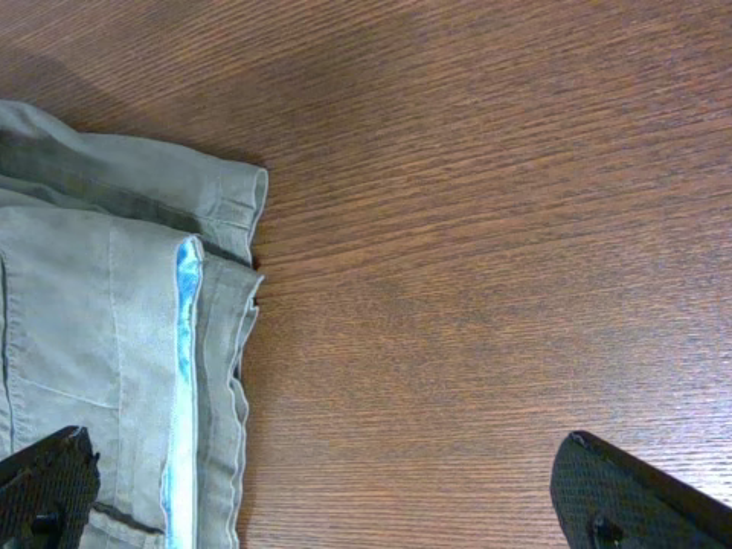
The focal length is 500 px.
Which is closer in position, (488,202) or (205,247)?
(488,202)

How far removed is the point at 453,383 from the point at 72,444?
0.530 ft

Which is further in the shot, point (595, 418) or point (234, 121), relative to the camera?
point (234, 121)

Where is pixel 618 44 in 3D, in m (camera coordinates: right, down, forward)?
(0.091, -0.084, 0.187)

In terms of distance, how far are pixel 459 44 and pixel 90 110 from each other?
192 millimetres

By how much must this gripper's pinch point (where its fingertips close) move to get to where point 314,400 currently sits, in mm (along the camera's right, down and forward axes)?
(-17, 25, 140)

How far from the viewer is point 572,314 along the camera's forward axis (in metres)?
0.20

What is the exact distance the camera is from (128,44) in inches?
9.49

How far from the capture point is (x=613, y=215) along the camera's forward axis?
0.634ft

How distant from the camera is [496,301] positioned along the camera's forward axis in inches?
8.19

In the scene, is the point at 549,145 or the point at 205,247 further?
the point at 205,247

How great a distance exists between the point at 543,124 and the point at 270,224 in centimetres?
12.4

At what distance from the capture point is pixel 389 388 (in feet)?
0.74

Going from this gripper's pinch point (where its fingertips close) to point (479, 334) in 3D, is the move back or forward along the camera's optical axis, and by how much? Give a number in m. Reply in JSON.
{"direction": "forward", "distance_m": 0.117}

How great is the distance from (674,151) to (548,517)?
152 millimetres

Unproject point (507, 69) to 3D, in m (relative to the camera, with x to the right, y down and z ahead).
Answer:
(0.055, -0.080, 0.197)

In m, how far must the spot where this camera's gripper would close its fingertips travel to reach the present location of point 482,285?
0.13

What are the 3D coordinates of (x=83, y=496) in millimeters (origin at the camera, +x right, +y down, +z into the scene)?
(-52, 41, 87)

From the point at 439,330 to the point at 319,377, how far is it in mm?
62

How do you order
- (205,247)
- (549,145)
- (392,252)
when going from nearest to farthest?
(549,145) → (392,252) → (205,247)

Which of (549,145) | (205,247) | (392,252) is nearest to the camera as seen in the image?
(549,145)

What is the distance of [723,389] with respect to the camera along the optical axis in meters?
0.19

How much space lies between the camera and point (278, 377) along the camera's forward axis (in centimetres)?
23.9

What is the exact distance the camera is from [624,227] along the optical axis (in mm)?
193

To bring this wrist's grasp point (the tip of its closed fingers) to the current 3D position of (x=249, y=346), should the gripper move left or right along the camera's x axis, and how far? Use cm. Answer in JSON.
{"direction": "left", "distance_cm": 5.0}

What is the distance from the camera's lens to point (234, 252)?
0.24m
